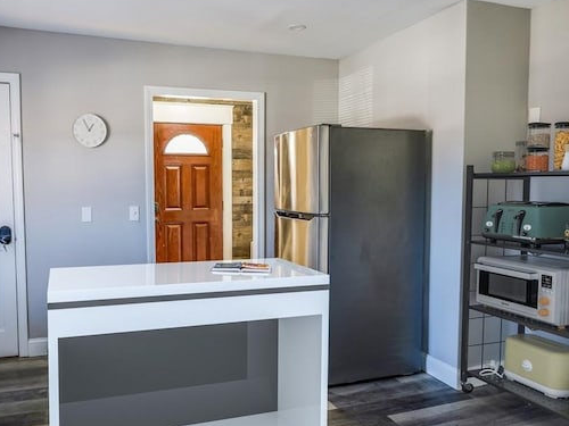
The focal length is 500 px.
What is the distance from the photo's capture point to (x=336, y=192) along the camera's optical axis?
3.25 metres

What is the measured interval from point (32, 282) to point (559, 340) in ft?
12.1

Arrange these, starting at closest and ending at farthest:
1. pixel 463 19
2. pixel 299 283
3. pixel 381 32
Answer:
pixel 299 283 → pixel 463 19 → pixel 381 32

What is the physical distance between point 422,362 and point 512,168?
148 cm

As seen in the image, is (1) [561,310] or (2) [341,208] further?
(2) [341,208]

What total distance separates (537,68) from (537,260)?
4.15 feet

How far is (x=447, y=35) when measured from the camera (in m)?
3.34

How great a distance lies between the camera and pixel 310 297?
2137mm

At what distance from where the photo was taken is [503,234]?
2979 mm

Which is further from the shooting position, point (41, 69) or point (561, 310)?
point (41, 69)

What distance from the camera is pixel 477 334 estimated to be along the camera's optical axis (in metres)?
3.41

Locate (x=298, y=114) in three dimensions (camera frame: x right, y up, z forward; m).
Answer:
(0.12, 0.88, 4.47)

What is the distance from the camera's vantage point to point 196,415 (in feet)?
7.74

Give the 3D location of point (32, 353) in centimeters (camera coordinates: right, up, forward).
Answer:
(-192, -107, 372)

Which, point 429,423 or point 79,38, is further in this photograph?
point 79,38

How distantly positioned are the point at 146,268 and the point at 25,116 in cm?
213

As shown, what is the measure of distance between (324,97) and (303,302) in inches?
111

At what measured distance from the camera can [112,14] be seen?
10.8 feet

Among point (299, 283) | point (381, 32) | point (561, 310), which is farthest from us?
point (381, 32)

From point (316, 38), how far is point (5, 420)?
330 cm

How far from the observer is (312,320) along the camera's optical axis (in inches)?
86.8

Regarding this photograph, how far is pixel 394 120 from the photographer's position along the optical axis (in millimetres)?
3872

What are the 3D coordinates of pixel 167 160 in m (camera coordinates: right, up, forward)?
(-1.29, 0.58, 5.50)
